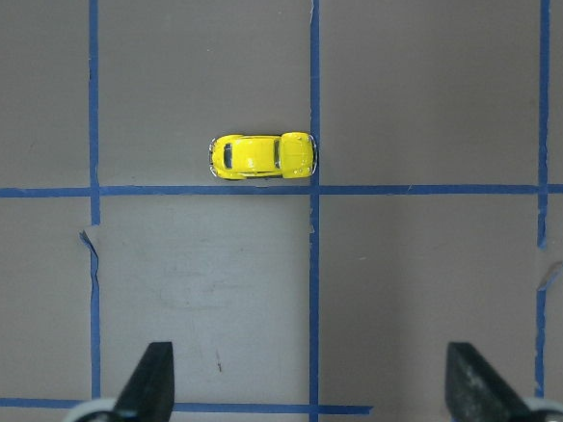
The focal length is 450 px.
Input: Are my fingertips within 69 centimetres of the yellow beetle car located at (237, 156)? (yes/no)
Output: Yes.
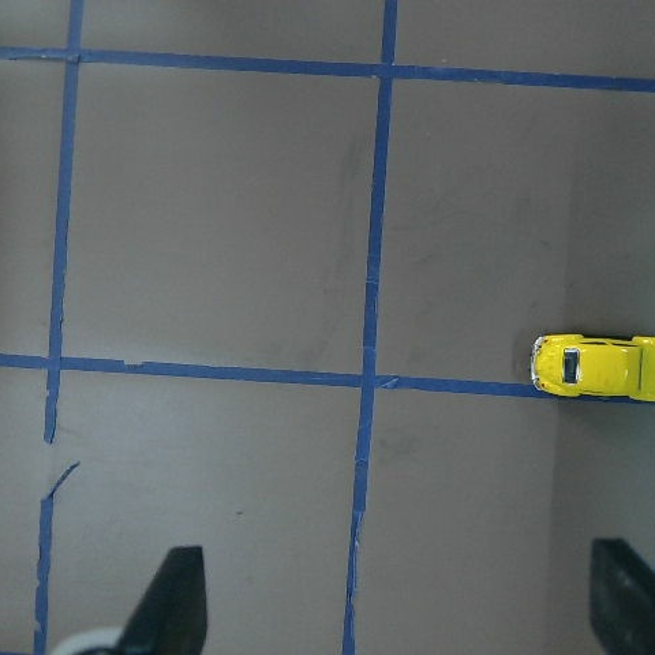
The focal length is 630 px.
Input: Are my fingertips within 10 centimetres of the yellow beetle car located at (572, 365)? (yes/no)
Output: No.
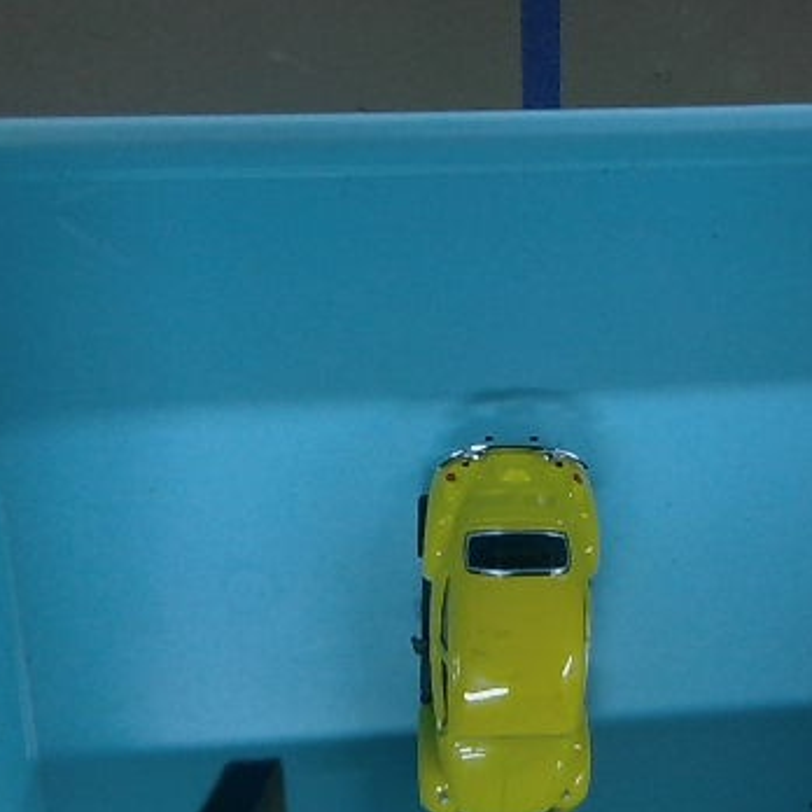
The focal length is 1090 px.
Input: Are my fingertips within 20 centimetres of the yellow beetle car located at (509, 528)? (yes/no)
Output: Yes.
